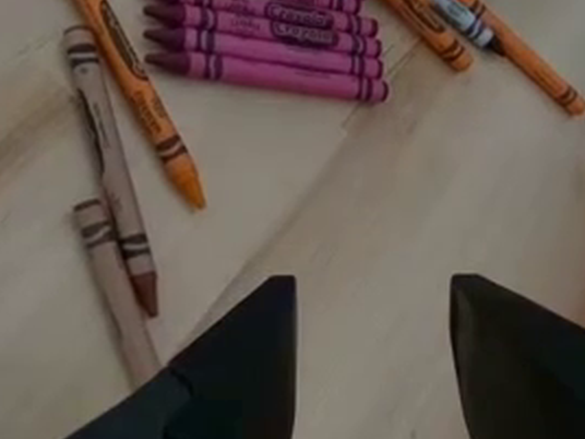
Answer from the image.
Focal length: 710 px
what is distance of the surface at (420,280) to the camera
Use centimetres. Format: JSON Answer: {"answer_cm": 26.6}
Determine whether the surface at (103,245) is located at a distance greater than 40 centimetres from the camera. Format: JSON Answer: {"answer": false}
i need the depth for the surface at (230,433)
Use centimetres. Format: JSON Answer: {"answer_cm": 6.2}
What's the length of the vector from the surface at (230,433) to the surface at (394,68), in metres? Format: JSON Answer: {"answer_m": 0.239}
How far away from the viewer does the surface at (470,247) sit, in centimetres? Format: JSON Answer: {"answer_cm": 28.2}
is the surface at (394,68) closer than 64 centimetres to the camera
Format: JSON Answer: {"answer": true}
